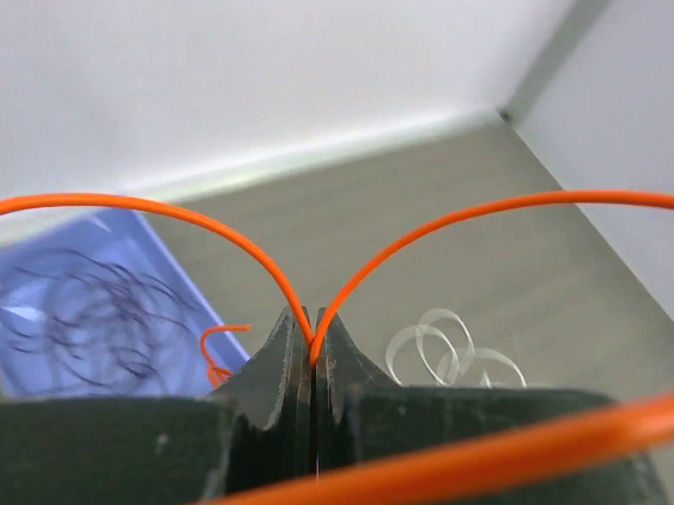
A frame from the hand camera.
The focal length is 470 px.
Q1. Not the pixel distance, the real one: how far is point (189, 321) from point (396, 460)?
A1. About 473 mm.

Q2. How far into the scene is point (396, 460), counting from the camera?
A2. About 31 mm.

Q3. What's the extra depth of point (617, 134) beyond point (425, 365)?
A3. About 156 mm.

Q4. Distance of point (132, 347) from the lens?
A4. About 447 mm.

